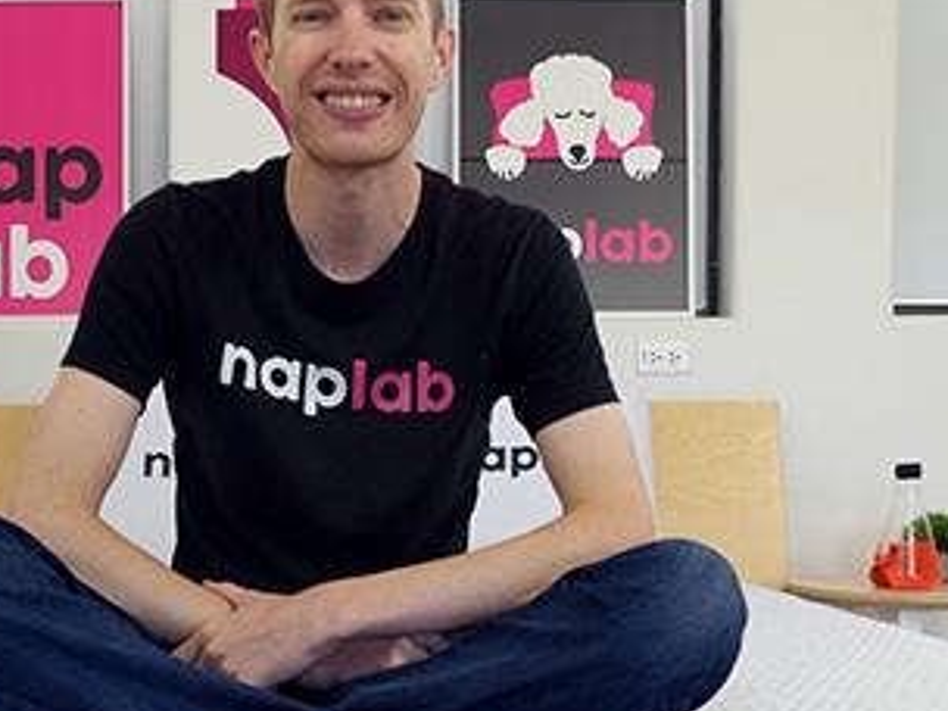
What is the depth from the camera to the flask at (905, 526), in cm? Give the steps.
Edges: (905, 461), (905, 592)
Real size across the line of sight ≈ 24.7 cm
Apparent size = 592 − 461 = 131 px
Focal length ≈ 1510 px
Depth = focal length × real size / apparent size = 1510 × 24.7 / 131 = 284.7 cm
